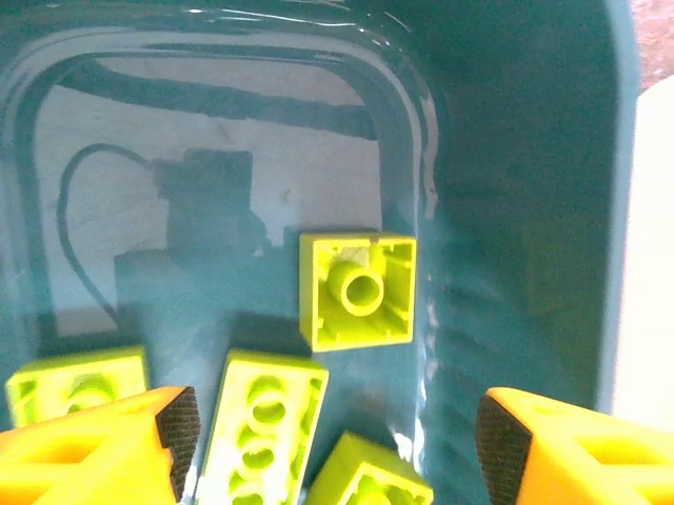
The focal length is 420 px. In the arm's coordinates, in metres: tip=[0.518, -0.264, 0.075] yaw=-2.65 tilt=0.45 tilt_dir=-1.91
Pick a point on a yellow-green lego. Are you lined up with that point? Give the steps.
Yellow-green lego: at (356, 278)
Spot straight below the gripper: (290, 336)
Offset right in the image ≈ 0.019 m
Offset up in the image ≈ 0.022 m
Image right, in the arm's axes = (cos(yaw), sin(yaw)) = (cos(-2.65), sin(-2.65)) = (-0.882, -0.472)
Image up, in the arm's axes = (-sin(yaw), cos(yaw)) = (0.472, -0.882)
Move = offset right × image right + offset up × image up = 0.019 × (-0.882, -0.472) + 0.022 × (0.472, -0.882) = (-0.006, -0.028) m
Goal = tip + move = (0.518, -0.264) + (-0.006, -0.028) = (0.512, -0.292) m
Length of the move = √((-0.006)² + (-0.028)²) = 0.029 m
Lined up (within 0.02 m)? 0.029 ≥ 0.02, so no
